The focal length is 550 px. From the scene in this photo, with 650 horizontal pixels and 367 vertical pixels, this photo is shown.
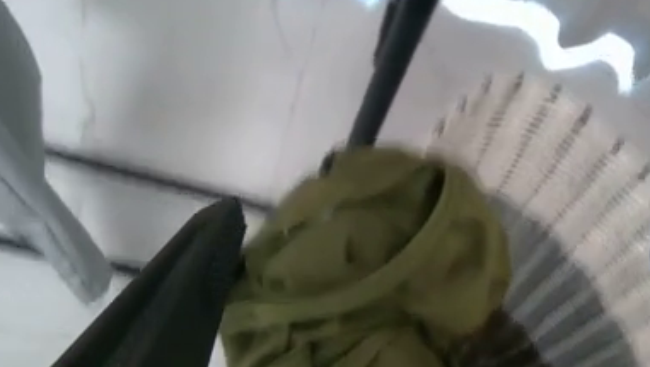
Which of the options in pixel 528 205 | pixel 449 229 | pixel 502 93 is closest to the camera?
pixel 449 229

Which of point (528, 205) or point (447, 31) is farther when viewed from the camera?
point (447, 31)

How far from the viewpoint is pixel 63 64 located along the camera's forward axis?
94.7 cm

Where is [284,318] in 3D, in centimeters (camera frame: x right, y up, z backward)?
(-2.4, -8.2, -34.1)

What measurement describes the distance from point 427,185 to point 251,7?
0.851 metres

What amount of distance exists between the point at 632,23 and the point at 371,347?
109.6 cm

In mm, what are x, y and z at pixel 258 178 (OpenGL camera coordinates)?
(-100, 6, -903)

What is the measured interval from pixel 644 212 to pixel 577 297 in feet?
0.487

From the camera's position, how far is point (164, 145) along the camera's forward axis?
2.967 ft

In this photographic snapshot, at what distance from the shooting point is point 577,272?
56.3 cm

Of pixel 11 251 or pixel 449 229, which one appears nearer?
pixel 449 229

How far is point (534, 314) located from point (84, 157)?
66.9 centimetres

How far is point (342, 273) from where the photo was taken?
322mm

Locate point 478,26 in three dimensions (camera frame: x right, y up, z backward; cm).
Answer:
(32.4, 32.9, -115.9)

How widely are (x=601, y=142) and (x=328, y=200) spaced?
28.2 cm

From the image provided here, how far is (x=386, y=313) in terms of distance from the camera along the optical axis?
308mm

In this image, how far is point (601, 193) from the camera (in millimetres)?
500

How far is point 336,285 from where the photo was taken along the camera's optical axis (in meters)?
0.320

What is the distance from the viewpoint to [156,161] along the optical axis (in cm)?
88.9

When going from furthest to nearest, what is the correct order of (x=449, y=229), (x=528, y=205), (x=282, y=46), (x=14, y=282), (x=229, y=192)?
(x=282, y=46), (x=229, y=192), (x=14, y=282), (x=528, y=205), (x=449, y=229)

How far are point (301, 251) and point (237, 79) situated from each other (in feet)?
2.266

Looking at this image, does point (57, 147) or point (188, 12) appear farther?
point (188, 12)

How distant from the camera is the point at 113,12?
3.323 feet
